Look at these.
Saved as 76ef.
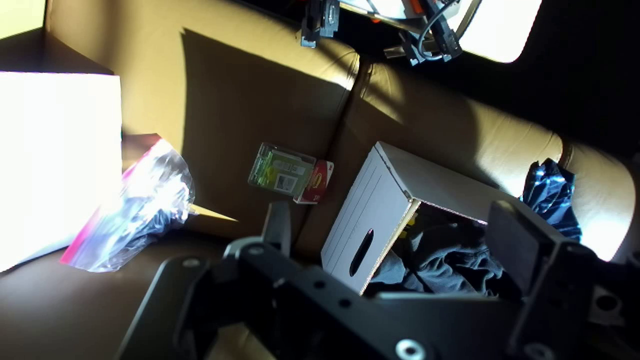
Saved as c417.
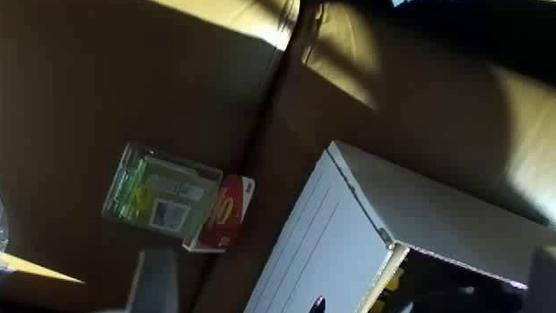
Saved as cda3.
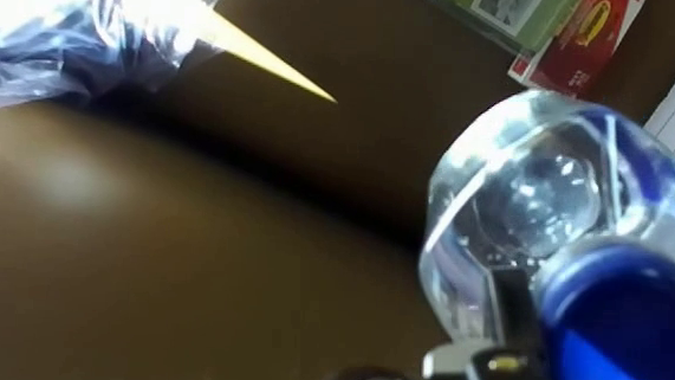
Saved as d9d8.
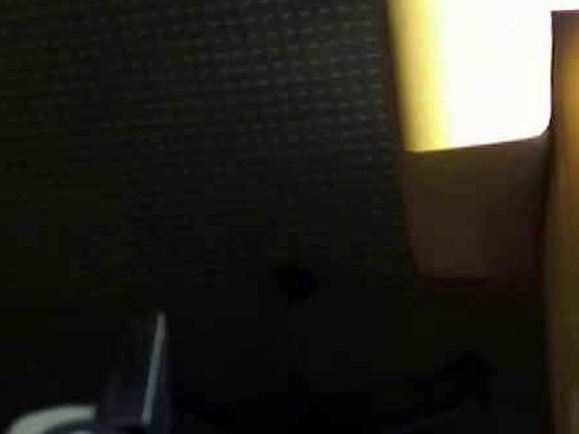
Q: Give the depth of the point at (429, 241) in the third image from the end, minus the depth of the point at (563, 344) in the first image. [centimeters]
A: 54.5 centimetres.
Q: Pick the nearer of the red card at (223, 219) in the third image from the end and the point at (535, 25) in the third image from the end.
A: The red card at (223, 219) in the third image from the end.
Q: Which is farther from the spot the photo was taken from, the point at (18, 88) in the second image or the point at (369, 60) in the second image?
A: The point at (369, 60) in the second image.
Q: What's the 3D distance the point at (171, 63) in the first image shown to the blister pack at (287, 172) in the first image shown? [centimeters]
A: 30.6 centimetres.
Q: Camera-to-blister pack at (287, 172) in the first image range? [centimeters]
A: 78.4 centimetres.
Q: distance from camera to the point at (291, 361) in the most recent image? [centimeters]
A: 160.2 centimetres.
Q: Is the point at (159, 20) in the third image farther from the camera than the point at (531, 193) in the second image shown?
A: No.
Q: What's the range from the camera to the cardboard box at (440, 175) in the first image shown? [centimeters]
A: 76.3 centimetres.
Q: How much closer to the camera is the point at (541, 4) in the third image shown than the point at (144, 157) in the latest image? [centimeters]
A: 82.7 centimetres.
